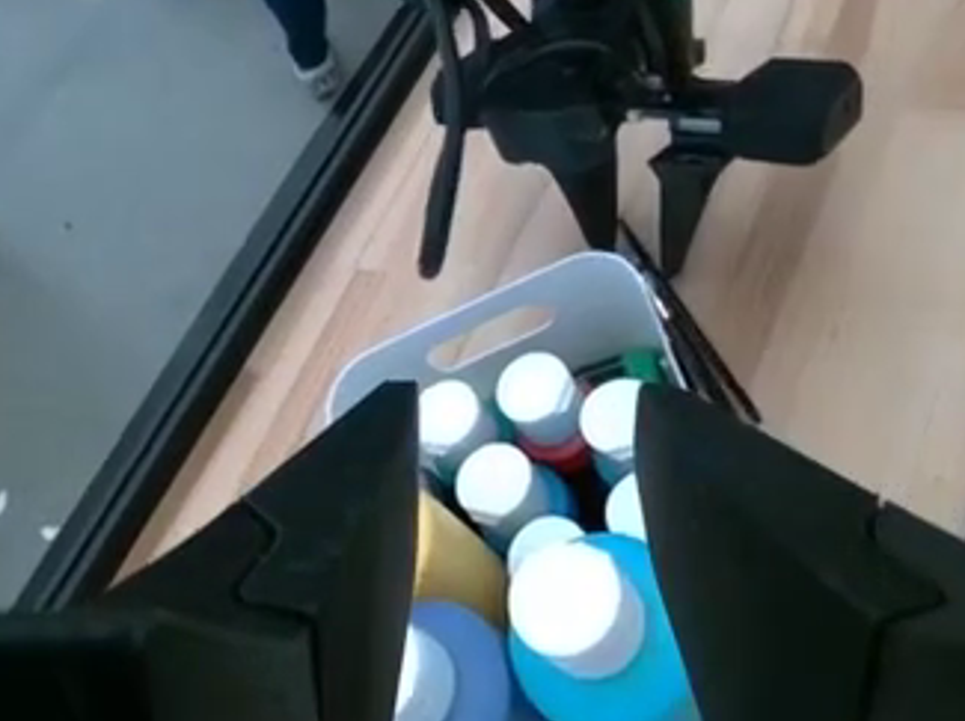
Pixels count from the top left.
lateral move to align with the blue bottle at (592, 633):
Right 2.2 cm
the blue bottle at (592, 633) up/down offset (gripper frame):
Down 9.3 cm
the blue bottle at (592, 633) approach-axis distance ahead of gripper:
7.5 cm
